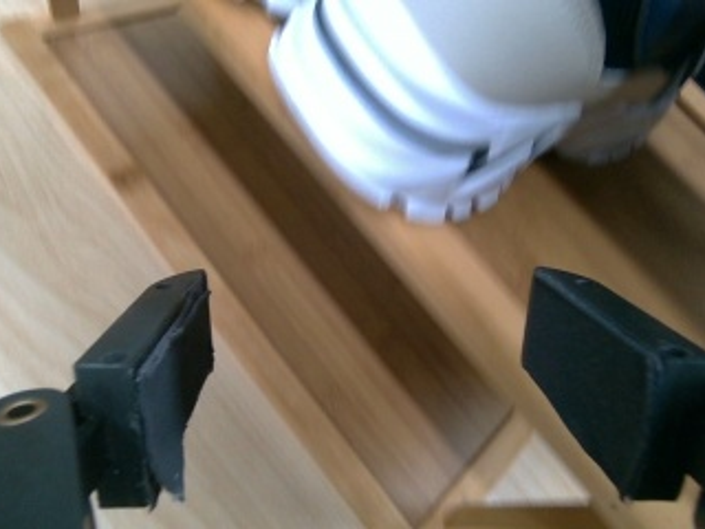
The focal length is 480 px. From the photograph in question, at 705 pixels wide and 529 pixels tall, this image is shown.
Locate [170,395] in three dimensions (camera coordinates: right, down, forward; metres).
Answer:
(-0.029, 0.021, 0.074)

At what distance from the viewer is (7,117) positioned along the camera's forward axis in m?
0.311

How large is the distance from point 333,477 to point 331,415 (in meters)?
0.036

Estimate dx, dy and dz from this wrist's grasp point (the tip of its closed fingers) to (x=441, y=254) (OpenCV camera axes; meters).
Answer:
(0.024, -0.010, 0.038)

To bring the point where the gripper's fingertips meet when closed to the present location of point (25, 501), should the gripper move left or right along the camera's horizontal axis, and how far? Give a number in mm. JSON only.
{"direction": "left", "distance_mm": 37}

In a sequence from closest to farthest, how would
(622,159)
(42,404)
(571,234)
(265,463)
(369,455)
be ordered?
(42,404) → (571,234) → (622,159) → (265,463) → (369,455)

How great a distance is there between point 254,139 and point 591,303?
1.094ft

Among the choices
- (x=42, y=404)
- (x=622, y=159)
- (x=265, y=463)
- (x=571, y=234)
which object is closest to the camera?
(x=42, y=404)

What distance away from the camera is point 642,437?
7.0 centimetres

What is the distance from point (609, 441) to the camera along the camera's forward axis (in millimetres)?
78

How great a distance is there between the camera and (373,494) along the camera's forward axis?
0.291m

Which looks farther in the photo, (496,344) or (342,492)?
(342,492)

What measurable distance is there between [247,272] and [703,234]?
251mm

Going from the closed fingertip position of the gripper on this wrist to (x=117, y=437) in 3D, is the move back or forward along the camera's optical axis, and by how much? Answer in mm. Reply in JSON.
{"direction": "back", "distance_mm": 48}

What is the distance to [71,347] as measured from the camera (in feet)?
0.878

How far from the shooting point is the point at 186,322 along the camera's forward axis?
0.264 feet

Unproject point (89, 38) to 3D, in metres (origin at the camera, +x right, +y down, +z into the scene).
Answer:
(-0.204, -0.175, 0.359)

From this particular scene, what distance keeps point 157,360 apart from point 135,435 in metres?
0.011

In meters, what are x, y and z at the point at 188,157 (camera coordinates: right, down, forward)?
(-0.121, -0.079, 0.347)

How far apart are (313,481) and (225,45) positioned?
24.1 centimetres

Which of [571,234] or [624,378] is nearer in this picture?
[624,378]

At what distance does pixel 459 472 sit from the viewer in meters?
0.318

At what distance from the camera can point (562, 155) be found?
0.652ft

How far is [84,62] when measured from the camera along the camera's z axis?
1.142 feet

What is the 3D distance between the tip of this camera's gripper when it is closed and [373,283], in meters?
0.247

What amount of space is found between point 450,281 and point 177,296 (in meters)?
0.088
